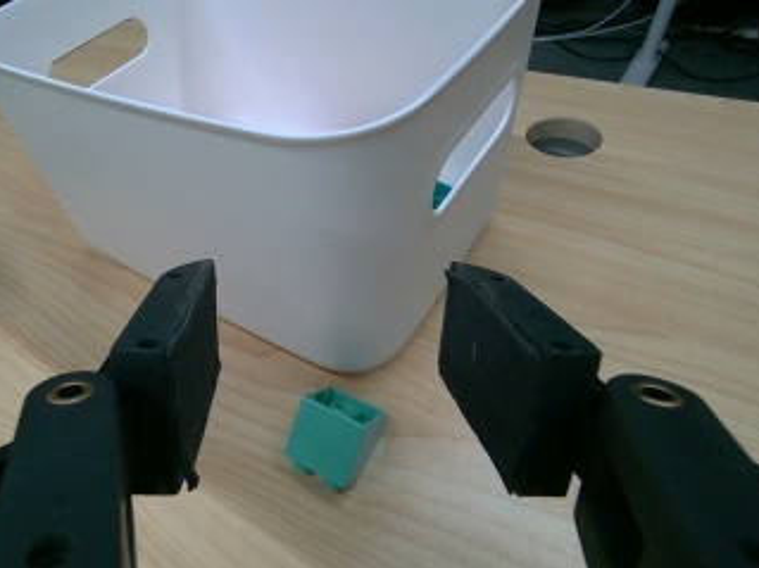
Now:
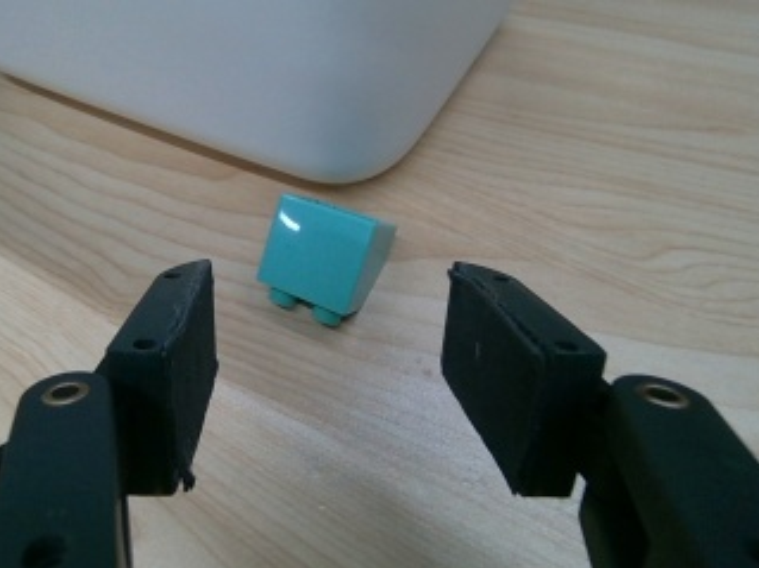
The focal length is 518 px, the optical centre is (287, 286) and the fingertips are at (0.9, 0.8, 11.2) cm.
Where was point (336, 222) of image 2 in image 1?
[345, 404]
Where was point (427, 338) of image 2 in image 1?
[407, 505]
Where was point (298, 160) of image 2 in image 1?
[316, 346]
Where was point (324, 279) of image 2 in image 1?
[334, 450]
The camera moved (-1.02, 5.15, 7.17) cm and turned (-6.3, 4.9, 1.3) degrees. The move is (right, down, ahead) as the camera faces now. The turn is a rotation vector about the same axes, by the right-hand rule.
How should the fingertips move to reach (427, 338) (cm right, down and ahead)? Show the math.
In image 1: (407, 505)
Lens distortion: small
Without the rotation = (407, 505) rotated by (6.3, -4.9, -1.3) degrees = (361, 436)
Disparity in y = 436 - 338 = 98 px
Pixels from centre = 436 - 286 = 150 px
Depth = (focal length × move down - pixels from centre × move ahead) / disparity = (518 × 5.15 - 150 × 7.17) / 98 = (2667.7 - 1075.5) / 98 = 1592.2 / 98 = 16.2 cm
Right of the camera = (x - centre x) × depth / focal length = (427 - 287) × 16.2 / 518 = 4.4 cm
Down from the camera = (y - centre y) × depth / focal length = (338 - 286) × 16.2 / 518 = 1.6 cm
From the fingertips = (right, down, depth) - fingertips = (4.4, 1.6, 16.2) - (0.9, 0.8, 11.2) = (3.5, 0.8, 5.0) cm
Is that point where the fingertips would close? no
